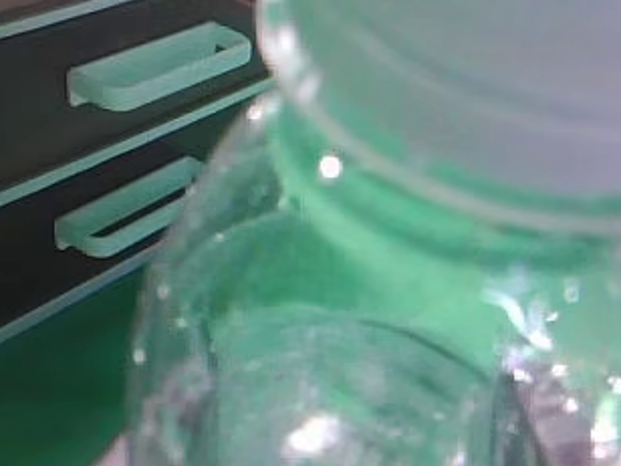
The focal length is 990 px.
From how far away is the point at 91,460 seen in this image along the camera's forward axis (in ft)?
1.643

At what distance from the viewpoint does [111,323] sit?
0.579 metres

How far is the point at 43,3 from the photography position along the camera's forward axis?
0.454m

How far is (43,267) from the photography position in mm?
553

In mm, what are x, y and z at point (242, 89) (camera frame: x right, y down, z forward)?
(-42, -88, 607)

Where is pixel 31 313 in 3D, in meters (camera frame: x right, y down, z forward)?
(-0.155, 0.044, 0.562)

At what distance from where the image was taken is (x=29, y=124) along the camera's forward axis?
48.8cm

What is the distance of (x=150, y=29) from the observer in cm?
51.7

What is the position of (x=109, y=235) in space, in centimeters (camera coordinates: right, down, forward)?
(-11.1, 0.1, 55.5)

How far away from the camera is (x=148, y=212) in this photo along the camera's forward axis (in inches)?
23.02

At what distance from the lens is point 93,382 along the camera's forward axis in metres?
0.542

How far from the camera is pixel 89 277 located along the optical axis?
0.588 metres
